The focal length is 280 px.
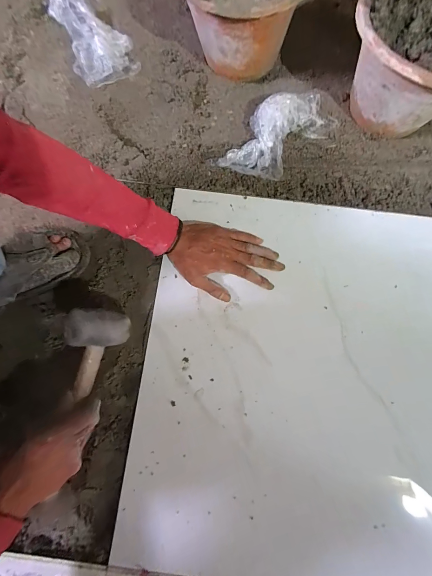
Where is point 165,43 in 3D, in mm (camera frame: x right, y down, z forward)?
(-107, -537, 619)

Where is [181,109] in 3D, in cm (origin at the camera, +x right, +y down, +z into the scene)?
(-6.9, -37.4, 58.9)

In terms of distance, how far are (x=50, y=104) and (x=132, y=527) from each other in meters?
0.790

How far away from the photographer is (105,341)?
16.88 inches

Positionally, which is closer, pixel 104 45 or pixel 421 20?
pixel 421 20

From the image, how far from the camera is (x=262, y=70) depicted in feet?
1.823

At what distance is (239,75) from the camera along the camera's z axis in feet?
1.832

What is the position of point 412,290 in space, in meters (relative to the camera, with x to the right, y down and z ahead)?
(0.341, 0.004, 0.458)

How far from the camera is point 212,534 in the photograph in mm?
413

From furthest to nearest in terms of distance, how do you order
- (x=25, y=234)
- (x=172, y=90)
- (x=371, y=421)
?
(x=172, y=90) > (x=25, y=234) > (x=371, y=421)

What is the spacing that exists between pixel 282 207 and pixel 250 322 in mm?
217

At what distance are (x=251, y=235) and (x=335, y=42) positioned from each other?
565mm

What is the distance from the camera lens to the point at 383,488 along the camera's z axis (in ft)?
1.323

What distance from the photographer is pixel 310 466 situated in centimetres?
42.3

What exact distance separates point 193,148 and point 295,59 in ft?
1.348

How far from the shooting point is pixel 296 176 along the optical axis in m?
0.532

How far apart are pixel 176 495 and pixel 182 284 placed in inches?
12.75

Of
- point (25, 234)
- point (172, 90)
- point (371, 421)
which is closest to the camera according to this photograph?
point (371, 421)

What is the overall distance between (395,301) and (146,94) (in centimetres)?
64.4

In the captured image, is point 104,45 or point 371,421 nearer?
point 371,421

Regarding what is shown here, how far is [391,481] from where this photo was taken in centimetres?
40.1

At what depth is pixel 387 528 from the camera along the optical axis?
40.4 centimetres

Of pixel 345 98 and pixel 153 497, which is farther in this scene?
pixel 345 98
